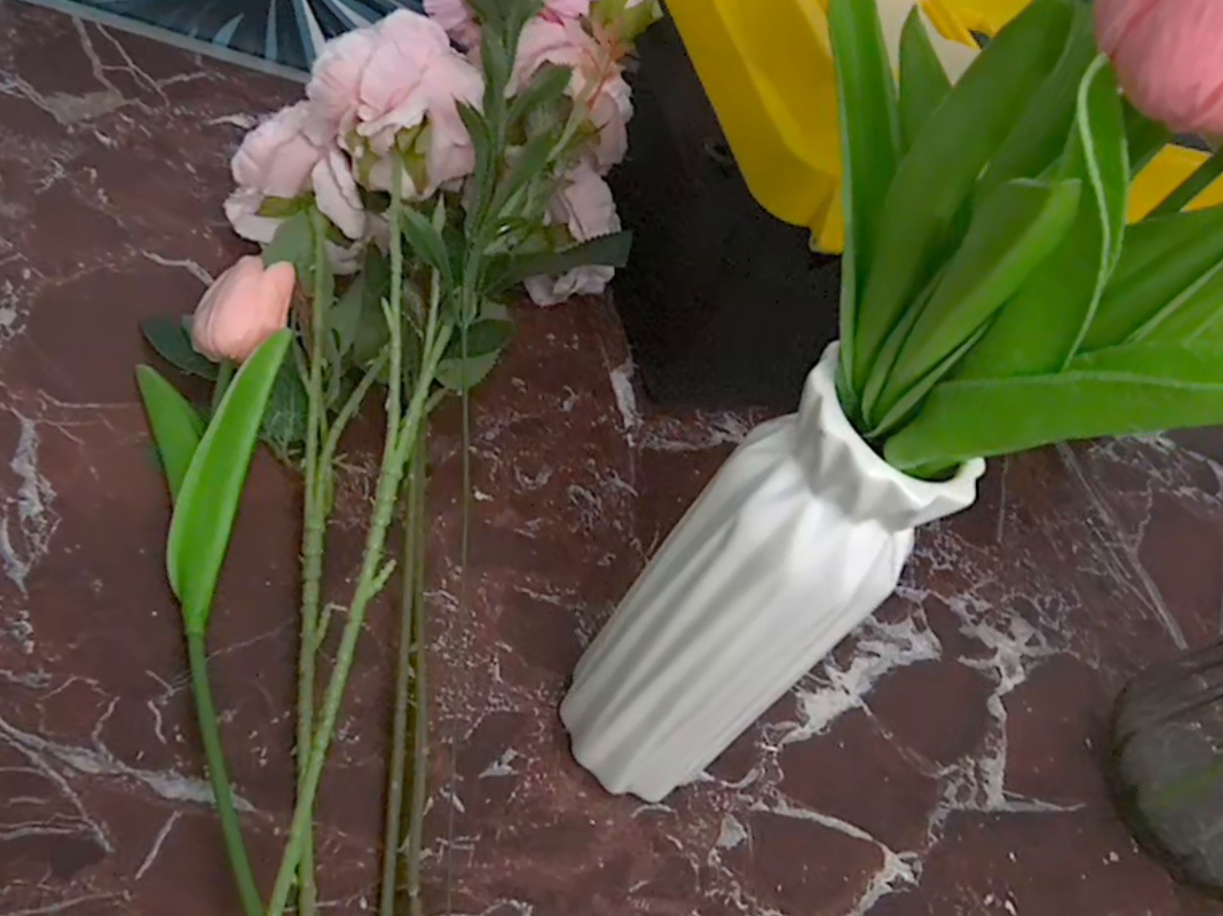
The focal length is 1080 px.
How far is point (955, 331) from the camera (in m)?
0.244
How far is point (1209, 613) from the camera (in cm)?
60.4
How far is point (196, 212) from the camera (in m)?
0.495
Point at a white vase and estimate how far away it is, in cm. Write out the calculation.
Location: (782, 557)
Opposite edges: (678, 524), (825, 654)
Span in pixels = sqrt((825 - 678)**2 + (654 - 524)**2) = 196 px
Actual span ~ 5.7 cm
Depth = focal length * actual span / span in pixels = 1080 * 5.7 / 196 = 31.4 cm
